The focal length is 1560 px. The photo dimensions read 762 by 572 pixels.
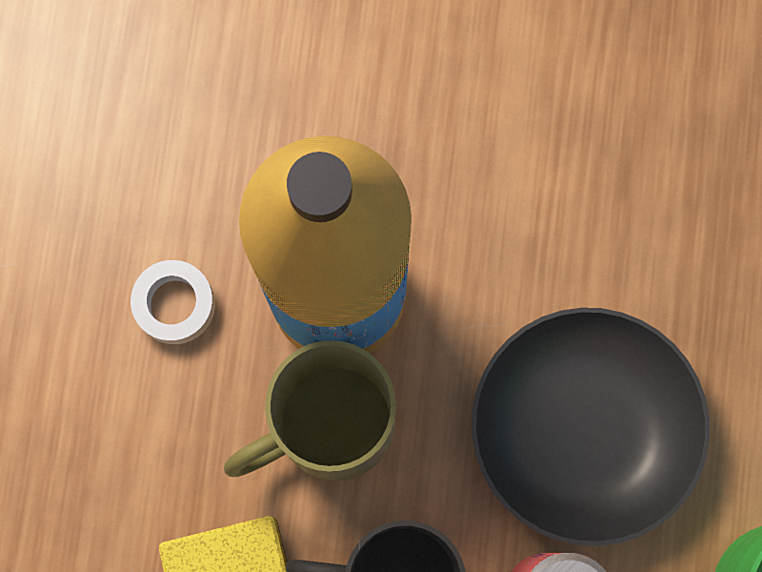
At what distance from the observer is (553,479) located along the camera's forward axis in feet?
3.275

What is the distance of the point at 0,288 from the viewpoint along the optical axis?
3.360ft

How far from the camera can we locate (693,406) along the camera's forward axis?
3.229 feet

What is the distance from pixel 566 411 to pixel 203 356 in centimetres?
23.8

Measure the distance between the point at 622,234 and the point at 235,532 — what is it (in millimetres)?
318

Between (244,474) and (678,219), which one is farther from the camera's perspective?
(678,219)

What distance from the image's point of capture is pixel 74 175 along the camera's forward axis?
3.402ft

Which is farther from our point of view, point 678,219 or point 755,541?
point 678,219

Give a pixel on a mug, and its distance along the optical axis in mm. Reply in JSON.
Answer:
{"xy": [325, 414], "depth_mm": 1006}

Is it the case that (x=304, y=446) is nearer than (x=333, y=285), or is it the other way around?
(x=333, y=285)

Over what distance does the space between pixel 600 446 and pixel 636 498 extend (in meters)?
0.040

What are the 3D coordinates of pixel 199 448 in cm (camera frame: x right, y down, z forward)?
(-11.7, 10.5, 100.6)

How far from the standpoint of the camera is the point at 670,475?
986mm

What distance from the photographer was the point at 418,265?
1.026 meters

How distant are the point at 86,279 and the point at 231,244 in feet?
0.323

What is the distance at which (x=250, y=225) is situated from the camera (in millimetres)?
781

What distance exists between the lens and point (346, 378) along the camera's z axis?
101.0 centimetres

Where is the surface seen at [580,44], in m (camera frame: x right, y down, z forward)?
(0.135, -0.163, 1.052)
